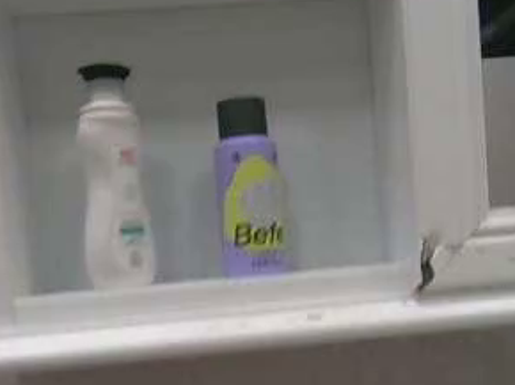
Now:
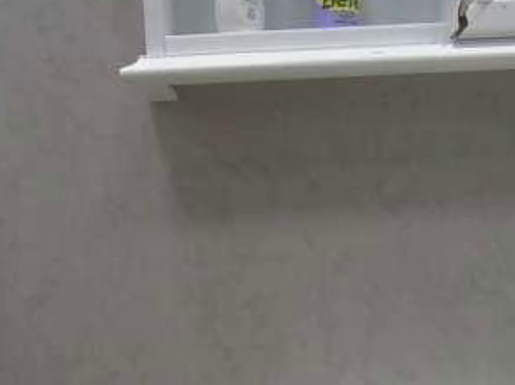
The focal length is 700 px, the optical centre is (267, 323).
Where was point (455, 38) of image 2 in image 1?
[418, 292]
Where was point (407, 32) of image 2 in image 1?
[352, 284]
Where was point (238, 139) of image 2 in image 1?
out of view
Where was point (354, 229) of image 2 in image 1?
out of view
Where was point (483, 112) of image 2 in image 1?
[448, 342]
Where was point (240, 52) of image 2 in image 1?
[123, 320]
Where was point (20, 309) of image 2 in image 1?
out of view
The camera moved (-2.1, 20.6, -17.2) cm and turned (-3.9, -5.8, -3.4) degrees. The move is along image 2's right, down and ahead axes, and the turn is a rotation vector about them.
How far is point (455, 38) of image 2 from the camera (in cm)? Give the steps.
Same point in image 1: (418, 292)
Lens distortion: small
Corrected for the turn = (418, 292) rotated by (3.9, 5.8, 3.4) degrees = (498, 254)
Shift in y = 254 − 38 = 216 px
Pixels from centre = 254 − 323 = -69 px
Depth = (focal length × move down − pixels from centre × move ahead) ÷ shift = (700 × 20.6 − (-69) × (-17.2)) ÷ 216 = (14420 − 1186.8) ÷ 216 = 13233.2 ÷ 216 = 61.3 cm
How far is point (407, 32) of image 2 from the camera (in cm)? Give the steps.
Same point in image 1: (352, 284)
Lens distortion: small
Corrected for the turn = (352, 284) rotated by (3.9, 5.8, 3.4) degrees = (429, 242)
Shift in y = 242 − 32 = 210 px
Pixels from centre = 242 − 323 = -81 px
Depth = (focal length × move down − pixels from centre × move ahead) ÷ shift = (700 × 20.6 − (-81) × (-17.2)) ÷ 210 = (14420 − 1393.2) ÷ 210 = 13026.8 ÷ 210 = 62.0 cm
